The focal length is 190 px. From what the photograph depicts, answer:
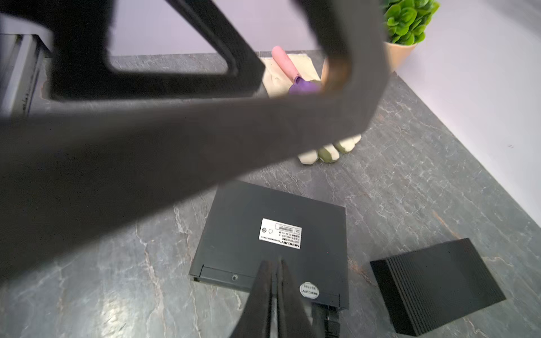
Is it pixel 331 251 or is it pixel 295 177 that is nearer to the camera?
pixel 331 251

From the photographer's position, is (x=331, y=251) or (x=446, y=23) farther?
(x=446, y=23)

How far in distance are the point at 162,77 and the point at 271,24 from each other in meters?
0.447

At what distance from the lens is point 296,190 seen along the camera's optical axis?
26.8cm

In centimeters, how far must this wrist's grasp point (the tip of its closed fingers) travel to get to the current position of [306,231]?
13.0

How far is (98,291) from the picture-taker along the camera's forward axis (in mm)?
176

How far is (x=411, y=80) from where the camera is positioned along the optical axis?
478 mm

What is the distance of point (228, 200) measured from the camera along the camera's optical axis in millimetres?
216

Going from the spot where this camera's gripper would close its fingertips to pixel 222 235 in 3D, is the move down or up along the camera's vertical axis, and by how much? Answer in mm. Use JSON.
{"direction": "down", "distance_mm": 21}

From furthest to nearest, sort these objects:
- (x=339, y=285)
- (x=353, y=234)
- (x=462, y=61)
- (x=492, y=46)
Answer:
(x=462, y=61) > (x=492, y=46) > (x=353, y=234) > (x=339, y=285)

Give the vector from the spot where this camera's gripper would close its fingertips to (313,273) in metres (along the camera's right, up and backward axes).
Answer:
(0.043, -0.057, -0.102)

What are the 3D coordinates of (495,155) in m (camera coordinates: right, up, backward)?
(0.437, 0.013, -0.373)

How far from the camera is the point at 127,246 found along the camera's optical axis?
19.7 cm

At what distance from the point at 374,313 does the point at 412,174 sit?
21.9 centimetres

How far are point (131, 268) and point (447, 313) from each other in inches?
12.94

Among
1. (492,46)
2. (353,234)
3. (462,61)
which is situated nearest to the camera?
(353,234)

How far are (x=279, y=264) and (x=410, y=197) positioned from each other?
0.306 meters

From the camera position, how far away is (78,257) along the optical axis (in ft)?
0.606

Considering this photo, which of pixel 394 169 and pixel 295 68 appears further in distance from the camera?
pixel 295 68

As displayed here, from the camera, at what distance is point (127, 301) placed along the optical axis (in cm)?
17.6

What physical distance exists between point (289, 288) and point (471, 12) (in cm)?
57.8

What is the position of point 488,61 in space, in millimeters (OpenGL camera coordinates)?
(409, 179, -360)

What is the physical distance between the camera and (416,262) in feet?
0.728

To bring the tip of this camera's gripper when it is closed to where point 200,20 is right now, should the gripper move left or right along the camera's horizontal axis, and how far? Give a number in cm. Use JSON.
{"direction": "left", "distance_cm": 2.6}

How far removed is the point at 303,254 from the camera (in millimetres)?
203

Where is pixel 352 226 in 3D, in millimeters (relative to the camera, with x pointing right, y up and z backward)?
(106, -81, -257)

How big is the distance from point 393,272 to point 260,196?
168 mm
